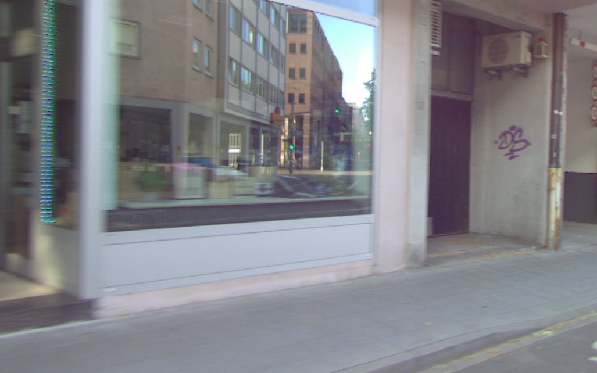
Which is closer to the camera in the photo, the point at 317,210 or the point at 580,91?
the point at 317,210

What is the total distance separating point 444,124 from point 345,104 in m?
2.71

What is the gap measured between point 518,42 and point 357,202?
4.42 meters

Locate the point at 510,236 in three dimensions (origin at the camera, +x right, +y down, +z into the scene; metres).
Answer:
(3.61, 0.83, 9.54)

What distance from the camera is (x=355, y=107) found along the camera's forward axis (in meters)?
7.27

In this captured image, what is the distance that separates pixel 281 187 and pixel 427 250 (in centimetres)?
223

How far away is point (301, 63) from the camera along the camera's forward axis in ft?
29.1

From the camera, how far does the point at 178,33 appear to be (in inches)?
424

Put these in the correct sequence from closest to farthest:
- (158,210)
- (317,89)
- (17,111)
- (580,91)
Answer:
(158,210) → (17,111) → (317,89) → (580,91)

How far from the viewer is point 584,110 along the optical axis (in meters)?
13.3

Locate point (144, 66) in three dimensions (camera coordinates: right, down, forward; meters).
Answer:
(-2.67, -2.04, 10.42)

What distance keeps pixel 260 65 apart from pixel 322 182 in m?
3.96

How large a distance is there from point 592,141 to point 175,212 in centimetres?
1141

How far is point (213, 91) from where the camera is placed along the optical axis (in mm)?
8507

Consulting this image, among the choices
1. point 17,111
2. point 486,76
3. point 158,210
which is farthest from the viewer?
point 486,76

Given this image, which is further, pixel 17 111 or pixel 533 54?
pixel 533 54

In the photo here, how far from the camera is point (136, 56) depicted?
10.4 meters

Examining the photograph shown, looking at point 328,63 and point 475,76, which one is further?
point 475,76

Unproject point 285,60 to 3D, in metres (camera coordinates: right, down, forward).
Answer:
(-0.19, -1.94, 9.24)

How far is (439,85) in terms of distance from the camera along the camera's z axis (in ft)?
30.9

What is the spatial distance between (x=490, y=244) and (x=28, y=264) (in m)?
6.29

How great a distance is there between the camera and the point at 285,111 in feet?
27.2

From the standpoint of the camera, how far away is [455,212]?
9870 mm
